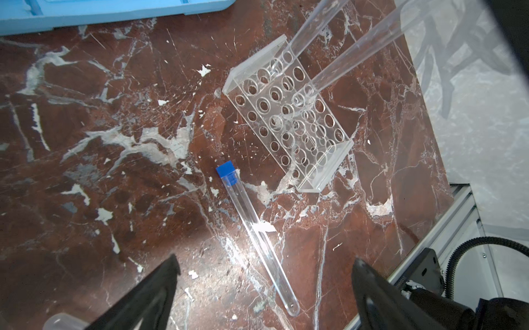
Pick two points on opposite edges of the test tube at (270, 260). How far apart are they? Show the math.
Physical size ≈ 17.0 cm
Opposite edges: (223, 164), (297, 315)
Size in the image = √((297 - 223)² + (315 - 164)²) = 168 px
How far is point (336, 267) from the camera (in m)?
0.227
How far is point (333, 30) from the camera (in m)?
0.271
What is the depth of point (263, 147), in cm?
20.1
